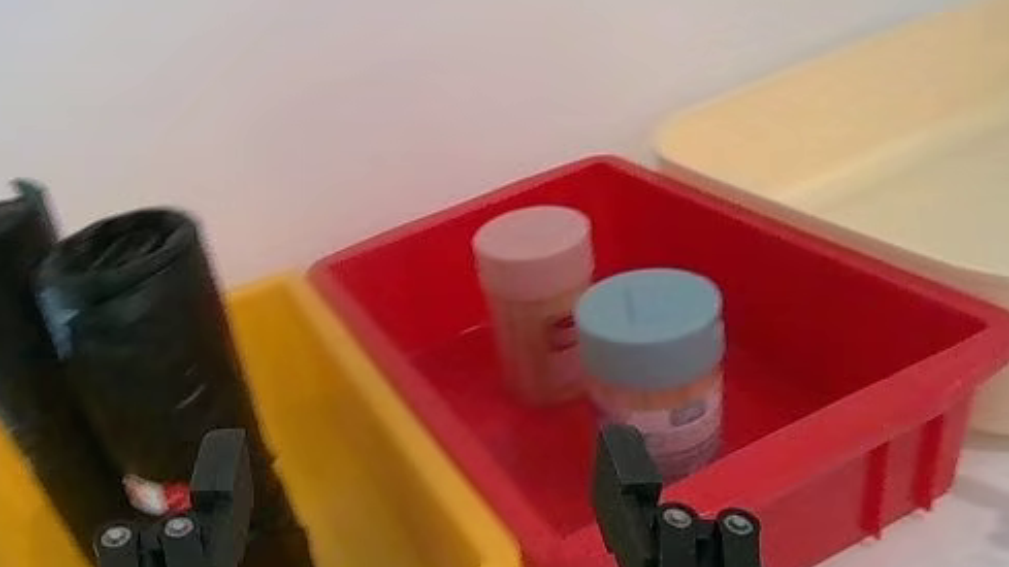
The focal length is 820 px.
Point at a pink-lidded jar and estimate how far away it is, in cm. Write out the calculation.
Position in the image: (537, 293)
Opposite edges: (525, 210), (567, 399)
Size in the image = sqrt((567 - 525)^2 + (399 - 210)^2) = 194 px
Actual size ≈ 9.7 cm
Depth = focal length * actual size / size in the image = 820 * 9.7 / 194 = 41.0 cm
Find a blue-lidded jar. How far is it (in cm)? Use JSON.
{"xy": [653, 365], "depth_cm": 30.6}
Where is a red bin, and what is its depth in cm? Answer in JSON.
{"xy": [849, 322], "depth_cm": 35.1}
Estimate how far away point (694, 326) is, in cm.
30.1
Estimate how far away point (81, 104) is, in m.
0.405
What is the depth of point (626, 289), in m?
0.334
